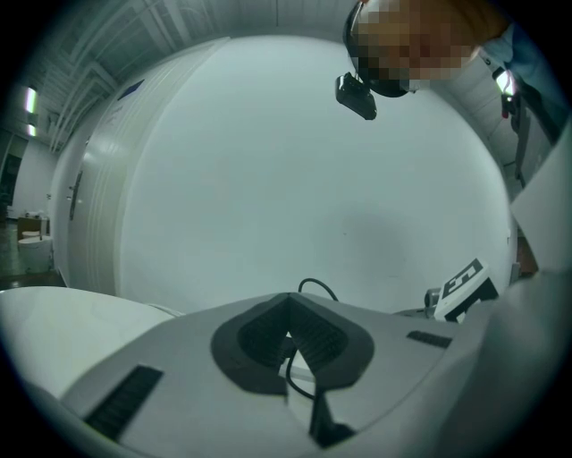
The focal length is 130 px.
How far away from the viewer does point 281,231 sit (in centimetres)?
26.0

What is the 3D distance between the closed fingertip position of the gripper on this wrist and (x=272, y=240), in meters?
0.157

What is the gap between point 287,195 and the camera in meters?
0.261

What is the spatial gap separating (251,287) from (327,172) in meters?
0.285

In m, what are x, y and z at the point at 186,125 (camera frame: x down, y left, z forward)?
(-0.271, 0.267, 0.255)

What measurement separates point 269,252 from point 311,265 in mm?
87

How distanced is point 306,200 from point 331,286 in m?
0.185

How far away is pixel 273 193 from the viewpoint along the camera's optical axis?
0.855 ft

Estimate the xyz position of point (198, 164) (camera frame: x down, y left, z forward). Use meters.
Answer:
(-0.144, 0.199, 0.256)

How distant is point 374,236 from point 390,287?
0.140 meters

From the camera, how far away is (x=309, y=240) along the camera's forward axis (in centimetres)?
26.2

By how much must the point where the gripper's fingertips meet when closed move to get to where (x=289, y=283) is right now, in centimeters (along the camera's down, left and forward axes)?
(5.8, 0.5, 14.9)

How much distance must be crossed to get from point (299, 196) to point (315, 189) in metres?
0.037

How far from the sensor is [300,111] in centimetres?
26.7

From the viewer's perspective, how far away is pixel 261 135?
10.33 inches

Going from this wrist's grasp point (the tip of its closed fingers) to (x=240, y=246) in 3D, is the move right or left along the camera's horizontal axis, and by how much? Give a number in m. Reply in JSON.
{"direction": "left", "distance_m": 0.100}

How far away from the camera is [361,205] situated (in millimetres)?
266

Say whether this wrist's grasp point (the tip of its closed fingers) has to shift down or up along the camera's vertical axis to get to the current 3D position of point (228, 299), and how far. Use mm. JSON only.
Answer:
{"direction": "down", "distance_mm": 98}

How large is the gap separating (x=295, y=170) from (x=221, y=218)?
0.590 ft

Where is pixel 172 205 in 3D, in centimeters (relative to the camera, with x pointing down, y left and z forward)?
(-5.1, 26.0, 25.0)

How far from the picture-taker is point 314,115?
0.268 metres

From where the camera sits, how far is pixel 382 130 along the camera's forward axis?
27.3 centimetres
